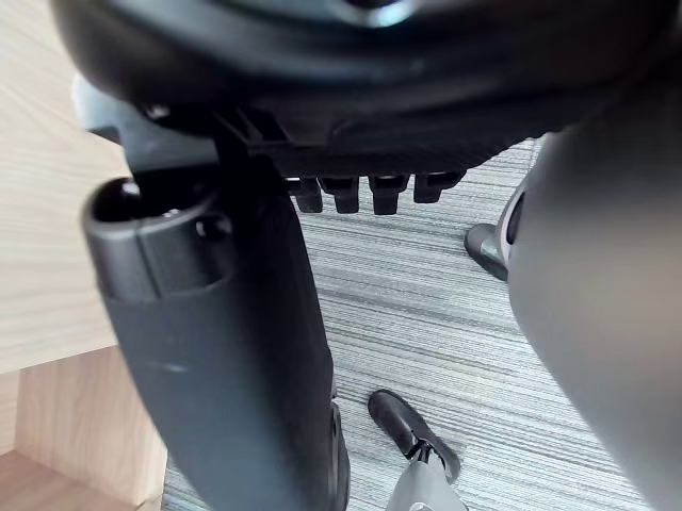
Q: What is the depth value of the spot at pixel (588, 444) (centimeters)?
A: 51.6 centimeters
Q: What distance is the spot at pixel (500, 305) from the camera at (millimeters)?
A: 548 millimeters
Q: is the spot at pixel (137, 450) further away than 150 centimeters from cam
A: no
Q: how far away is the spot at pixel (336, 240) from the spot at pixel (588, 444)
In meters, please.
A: 0.542 meters
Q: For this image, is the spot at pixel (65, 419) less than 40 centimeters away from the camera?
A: no
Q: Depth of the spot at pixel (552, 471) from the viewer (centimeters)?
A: 52.7 centimeters
